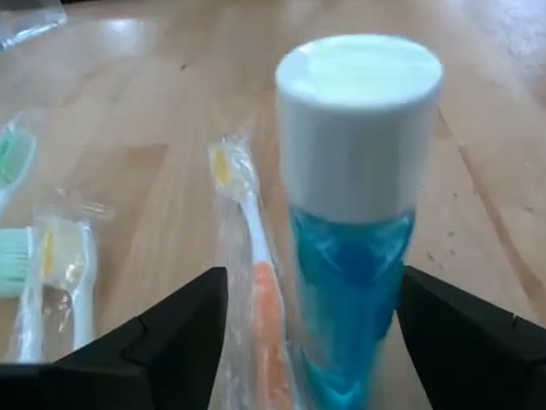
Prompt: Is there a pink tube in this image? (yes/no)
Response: no

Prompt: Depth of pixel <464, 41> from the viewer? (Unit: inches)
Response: 9.9 inches

